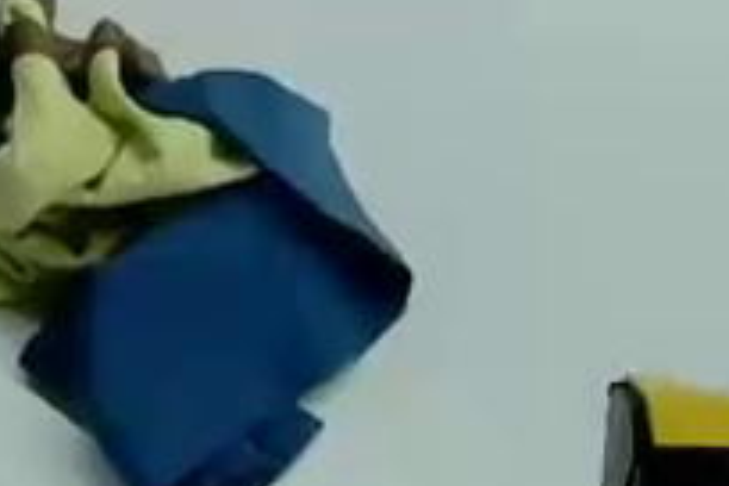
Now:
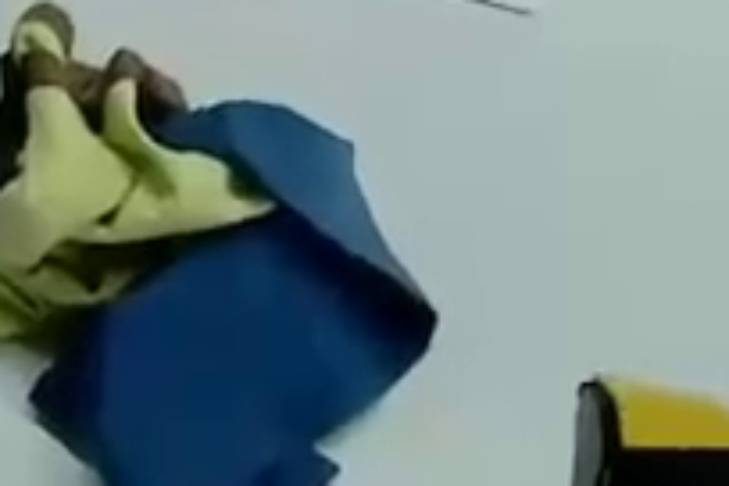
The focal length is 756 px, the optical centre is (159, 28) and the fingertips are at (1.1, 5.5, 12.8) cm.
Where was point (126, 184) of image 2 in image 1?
[112, 149]
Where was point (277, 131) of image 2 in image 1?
[256, 99]
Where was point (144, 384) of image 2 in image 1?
[134, 344]
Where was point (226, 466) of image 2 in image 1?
[217, 422]
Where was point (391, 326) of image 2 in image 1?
[368, 286]
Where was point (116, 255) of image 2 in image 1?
[102, 219]
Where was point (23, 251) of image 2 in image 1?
[10, 217]
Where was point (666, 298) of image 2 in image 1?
[638, 263]
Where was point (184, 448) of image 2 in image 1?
[174, 406]
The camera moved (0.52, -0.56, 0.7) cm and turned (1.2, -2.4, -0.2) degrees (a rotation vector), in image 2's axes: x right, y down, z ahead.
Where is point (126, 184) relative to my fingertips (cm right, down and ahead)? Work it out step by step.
Match in image 1: (112, 149)
Lens distortion: too large to triangulate
Depth ~ 24.9 cm
Right of the camera = (x - centre x) * depth / focal length = (126 - 159) * 24.9 / 756 = -1.1 cm
Down from the camera = (y - centre y) * depth / focal length = (184 - 28) * 24.9 / 756 = 5.1 cm
Offset = (right, down, depth) - fingertips = (-1.1, 5.1, 24.9) - (1.1, 5.5, 12.8) = (-2.2, -0.4, 12.1) cm
Between the fingers? no
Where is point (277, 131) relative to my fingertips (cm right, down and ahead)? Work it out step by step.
Match in image 1: (256, 99)
Lens distortion: too large to triangulate
Depth ~ 27.3 cm
Right of the camera = (x - centre x) * depth / focal length = (277 - 159) * 27.3 / 756 = 4.3 cm
Down from the camera = (y - centre y) * depth / focal length = (131 - 28) * 27.3 / 756 = 3.7 cm
Offset = (right, down, depth) - fingertips = (4.3, 3.7, 27.3) - (1.1, 5.5, 12.8) = (3.2, -1.8, 14.5) cm
Between the fingers? no
